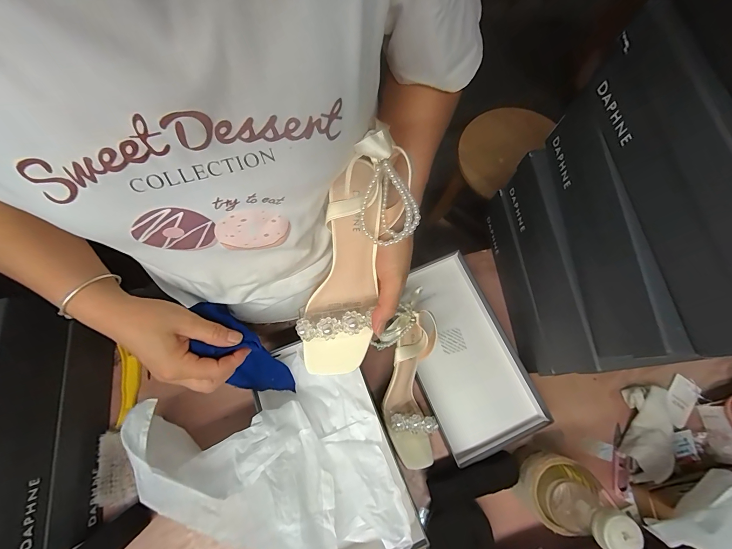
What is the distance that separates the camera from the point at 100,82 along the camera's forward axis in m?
0.170

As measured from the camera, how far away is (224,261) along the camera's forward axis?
1.003ft

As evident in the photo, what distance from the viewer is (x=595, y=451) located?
20.68 inches

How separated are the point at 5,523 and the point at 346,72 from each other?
564 mm

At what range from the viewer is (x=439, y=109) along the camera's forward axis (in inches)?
13.38

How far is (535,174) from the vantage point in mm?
458

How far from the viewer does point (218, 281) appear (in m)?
0.331

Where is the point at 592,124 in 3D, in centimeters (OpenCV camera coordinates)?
(25.0, -16.5, 36.7)

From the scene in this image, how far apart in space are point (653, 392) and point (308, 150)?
633mm

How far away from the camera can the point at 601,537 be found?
1.110 ft

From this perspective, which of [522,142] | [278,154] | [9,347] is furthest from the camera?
[522,142]

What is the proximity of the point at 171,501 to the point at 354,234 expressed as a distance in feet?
1.281

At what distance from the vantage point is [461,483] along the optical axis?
488 mm

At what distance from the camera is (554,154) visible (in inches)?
17.53

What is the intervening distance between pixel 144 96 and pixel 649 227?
415 millimetres

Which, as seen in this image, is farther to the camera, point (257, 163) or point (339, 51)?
point (257, 163)

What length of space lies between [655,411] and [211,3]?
717 mm

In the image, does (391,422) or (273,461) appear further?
(391,422)

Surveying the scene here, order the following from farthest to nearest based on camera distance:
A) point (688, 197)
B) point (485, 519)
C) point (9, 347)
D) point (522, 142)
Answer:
point (522, 142), point (485, 519), point (9, 347), point (688, 197)

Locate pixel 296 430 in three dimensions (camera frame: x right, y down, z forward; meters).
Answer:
(-0.097, 0.216, 0.459)

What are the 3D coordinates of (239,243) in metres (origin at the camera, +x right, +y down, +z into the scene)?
(-0.108, -0.026, 0.285)

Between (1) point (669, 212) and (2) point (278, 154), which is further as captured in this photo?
(1) point (669, 212)

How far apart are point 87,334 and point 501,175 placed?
2.792 ft
